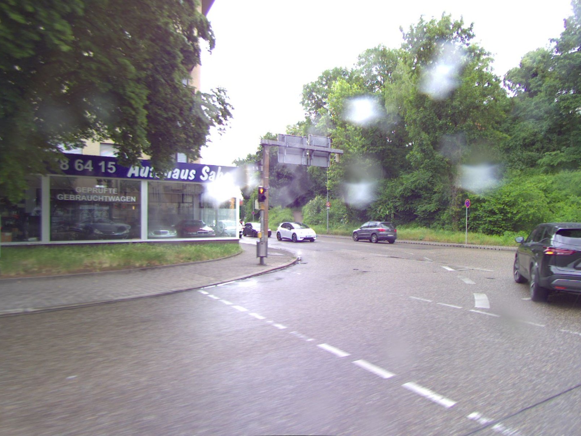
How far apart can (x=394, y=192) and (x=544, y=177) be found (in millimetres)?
12670

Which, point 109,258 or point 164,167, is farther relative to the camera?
point 164,167

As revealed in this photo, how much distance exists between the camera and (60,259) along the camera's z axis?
9.98 metres

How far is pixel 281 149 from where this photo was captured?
23376 millimetres

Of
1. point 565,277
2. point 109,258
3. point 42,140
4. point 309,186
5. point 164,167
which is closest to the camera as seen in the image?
point 565,277

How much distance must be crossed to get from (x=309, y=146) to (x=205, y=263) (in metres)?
14.2

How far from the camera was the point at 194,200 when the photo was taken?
2702 cm

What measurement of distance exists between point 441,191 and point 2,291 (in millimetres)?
32497

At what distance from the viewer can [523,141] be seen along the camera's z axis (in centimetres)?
3869

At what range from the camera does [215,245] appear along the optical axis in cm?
1498

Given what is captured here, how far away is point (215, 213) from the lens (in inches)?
931

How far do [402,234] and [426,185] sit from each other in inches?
284

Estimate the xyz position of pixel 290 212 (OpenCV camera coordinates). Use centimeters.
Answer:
(-1, -100, 6161)

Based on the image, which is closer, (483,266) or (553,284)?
(553,284)

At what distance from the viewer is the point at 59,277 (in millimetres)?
9171

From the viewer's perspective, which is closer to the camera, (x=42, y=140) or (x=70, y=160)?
(x=42, y=140)

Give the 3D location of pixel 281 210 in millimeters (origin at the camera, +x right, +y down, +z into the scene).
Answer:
(-1507, -1254, 60944)

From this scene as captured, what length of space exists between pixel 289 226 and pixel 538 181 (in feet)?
67.8

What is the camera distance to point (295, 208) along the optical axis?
225 ft

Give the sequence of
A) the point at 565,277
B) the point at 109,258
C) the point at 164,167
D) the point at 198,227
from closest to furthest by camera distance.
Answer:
the point at 565,277 < the point at 109,258 < the point at 164,167 < the point at 198,227

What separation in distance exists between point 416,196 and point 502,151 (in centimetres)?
1225

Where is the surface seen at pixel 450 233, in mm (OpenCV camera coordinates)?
(13167, 1198, 29231)

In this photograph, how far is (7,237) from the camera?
603 inches
